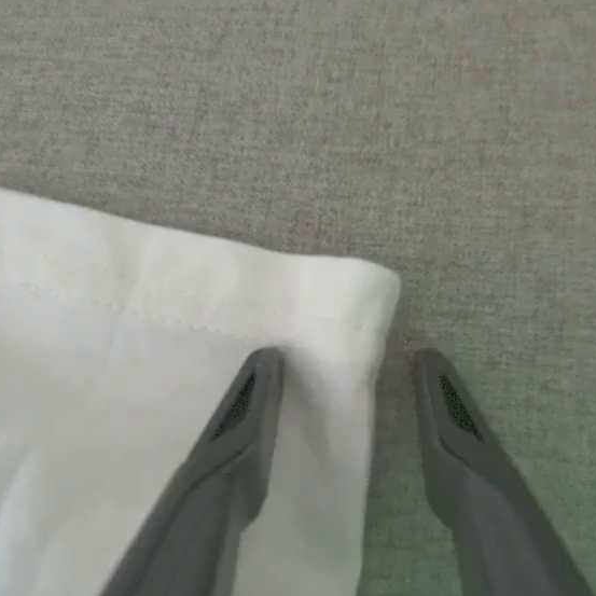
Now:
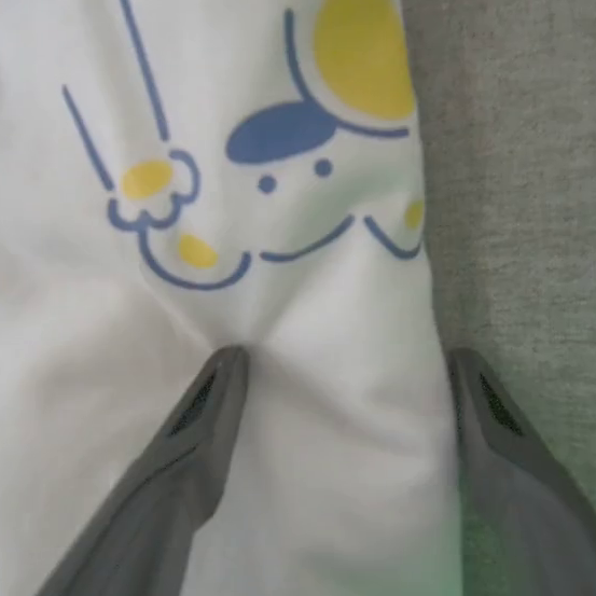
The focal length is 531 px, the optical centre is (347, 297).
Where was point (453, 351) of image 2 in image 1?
moved
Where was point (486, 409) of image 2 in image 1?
on the gripper
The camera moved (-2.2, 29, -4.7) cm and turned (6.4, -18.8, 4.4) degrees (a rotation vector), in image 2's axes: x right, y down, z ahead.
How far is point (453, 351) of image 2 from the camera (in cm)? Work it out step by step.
Match in image 1: it moved, so can't triangulate
Depth ~ 9.7 cm
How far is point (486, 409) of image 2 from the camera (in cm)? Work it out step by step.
Match in image 1: it moves with the camera, so can't triangulate
Depth ~ 8.6 cm
